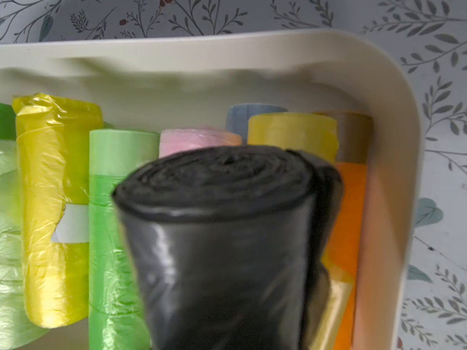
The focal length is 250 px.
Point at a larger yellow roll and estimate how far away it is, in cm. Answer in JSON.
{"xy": [57, 122], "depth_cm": 15.2}
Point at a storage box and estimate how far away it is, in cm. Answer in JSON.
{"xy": [166, 83], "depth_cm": 19.9}
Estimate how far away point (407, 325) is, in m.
0.178
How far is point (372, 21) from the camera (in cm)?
18.2
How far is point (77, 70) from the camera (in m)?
0.197
